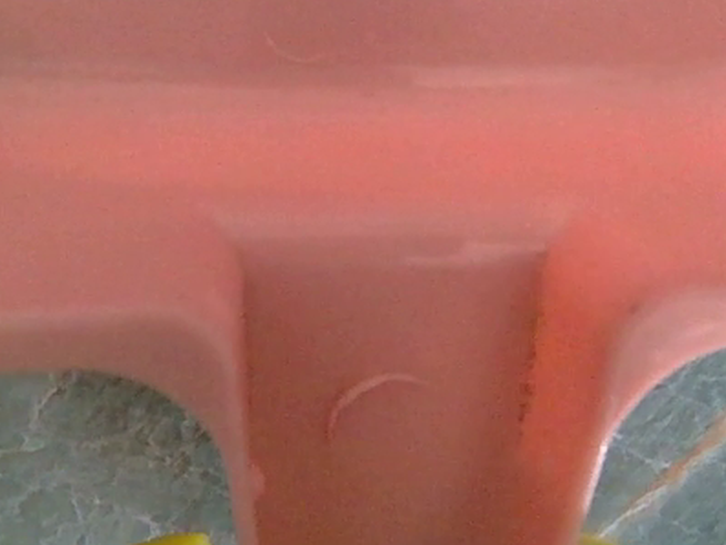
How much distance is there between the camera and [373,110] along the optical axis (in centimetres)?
7.0

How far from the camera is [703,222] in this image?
63 mm

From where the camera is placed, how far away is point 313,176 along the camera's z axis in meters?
0.065

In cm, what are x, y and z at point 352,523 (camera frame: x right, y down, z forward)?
(-0.1, 2.3, 6.6)

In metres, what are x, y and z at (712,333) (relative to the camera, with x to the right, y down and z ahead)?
(0.025, 0.004, 0.053)

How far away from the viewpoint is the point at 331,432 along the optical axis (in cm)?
6.1

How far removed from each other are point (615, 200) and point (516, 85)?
0.051 ft

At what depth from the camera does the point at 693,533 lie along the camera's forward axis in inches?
4.66

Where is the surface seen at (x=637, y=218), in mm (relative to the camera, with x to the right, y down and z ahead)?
(24, -5, 64)

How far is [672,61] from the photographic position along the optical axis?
0.073 meters

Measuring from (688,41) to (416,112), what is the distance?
2.8cm

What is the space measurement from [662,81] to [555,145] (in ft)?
0.046

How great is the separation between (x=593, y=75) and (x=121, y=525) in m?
0.085

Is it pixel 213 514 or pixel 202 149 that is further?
pixel 213 514

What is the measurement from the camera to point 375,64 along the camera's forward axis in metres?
0.070

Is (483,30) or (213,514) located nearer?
(483,30)

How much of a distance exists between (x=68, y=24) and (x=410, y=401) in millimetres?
48

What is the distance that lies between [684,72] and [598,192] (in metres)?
0.018

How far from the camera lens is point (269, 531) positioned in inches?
2.56

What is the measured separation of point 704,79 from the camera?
2.89 inches
